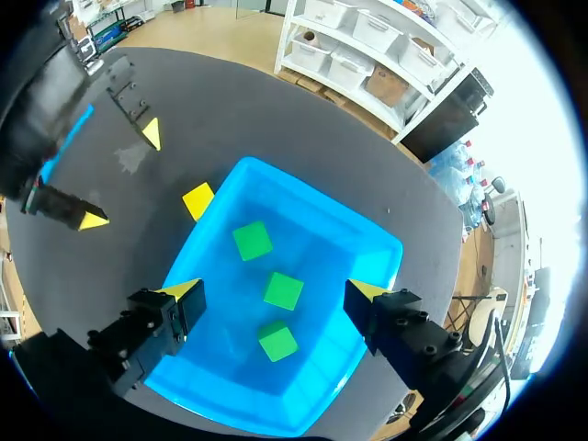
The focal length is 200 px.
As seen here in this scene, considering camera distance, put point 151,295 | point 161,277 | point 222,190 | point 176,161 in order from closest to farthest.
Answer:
1. point 151,295
2. point 222,190
3. point 161,277
4. point 176,161

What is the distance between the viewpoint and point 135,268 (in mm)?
174

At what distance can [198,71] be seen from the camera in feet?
0.88

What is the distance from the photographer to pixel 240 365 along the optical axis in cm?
16.0

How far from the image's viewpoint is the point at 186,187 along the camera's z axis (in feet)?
0.69

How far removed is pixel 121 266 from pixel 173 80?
328 millimetres

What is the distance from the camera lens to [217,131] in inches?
9.30

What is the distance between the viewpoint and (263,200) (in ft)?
0.65

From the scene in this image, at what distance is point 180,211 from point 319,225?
6.07 inches

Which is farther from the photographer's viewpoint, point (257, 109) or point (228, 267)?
point (257, 109)

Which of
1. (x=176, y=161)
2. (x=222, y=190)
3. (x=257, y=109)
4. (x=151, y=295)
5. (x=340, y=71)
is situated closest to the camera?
(x=151, y=295)

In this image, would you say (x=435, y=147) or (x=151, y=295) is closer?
(x=151, y=295)

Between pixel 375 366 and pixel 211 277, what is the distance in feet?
0.81

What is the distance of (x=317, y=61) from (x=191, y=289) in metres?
1.47

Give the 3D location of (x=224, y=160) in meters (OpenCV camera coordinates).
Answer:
(-0.072, -0.067, 0.226)

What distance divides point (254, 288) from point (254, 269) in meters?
0.02

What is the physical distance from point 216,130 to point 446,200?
425 mm

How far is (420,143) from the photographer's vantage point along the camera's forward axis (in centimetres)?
116.0

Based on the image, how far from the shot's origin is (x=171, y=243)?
0.624 ft

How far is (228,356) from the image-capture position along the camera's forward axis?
0.529 ft

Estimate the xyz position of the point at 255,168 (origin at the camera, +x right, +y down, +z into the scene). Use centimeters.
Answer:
(-2.1, -3.7, 15.0)

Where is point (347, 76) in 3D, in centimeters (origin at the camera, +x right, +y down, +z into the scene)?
(43.9, -93.3, 101.4)

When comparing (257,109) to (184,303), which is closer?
(184,303)
